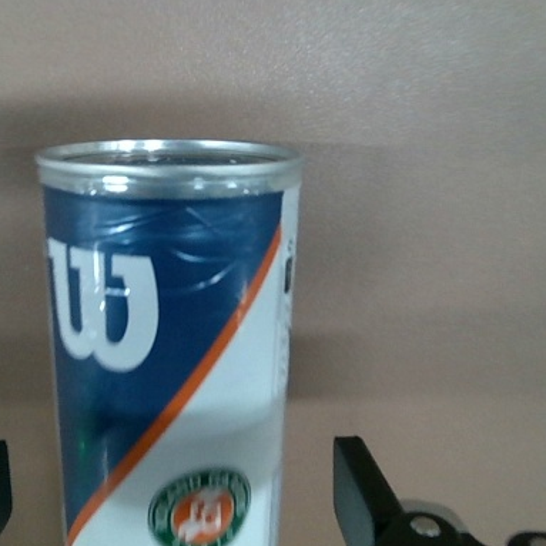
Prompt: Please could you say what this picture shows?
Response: It shows a blue and white Wilson tennis ball can in front of a plain beige-brown background, with black gripper fingers at the lower edges.

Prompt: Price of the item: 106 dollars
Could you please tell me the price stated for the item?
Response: 106 dollars

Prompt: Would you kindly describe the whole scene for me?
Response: A cylindrical can with a blue and white label, an orange diagonal stripe and a large white W stands against a plain beige-brown background. A round green and orange emblem is visible lower on the label. Dark gripper parts show at the lower edges of the photo.

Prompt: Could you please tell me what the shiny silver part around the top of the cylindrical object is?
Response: A metal rim

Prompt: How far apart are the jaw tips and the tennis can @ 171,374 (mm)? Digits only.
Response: 51

